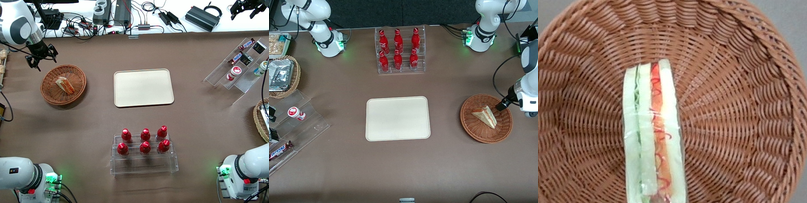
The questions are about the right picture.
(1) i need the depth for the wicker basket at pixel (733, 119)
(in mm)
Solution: 376 mm
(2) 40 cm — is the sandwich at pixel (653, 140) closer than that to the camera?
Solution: yes
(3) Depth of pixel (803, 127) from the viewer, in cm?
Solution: 33.1 cm
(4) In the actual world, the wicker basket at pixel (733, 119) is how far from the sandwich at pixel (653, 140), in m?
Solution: 0.116 m
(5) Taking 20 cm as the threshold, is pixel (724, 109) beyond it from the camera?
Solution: yes
